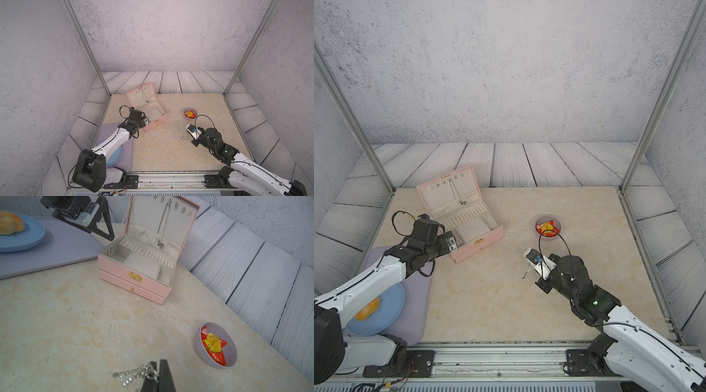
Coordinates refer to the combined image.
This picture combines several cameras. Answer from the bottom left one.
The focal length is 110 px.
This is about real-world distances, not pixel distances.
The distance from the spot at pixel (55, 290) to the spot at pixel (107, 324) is 0.16 metres.
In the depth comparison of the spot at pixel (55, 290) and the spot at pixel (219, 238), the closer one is the spot at pixel (55, 290).
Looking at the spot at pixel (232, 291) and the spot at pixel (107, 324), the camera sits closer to the spot at pixel (107, 324).
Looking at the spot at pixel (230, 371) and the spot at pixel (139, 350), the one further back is the spot at pixel (230, 371).
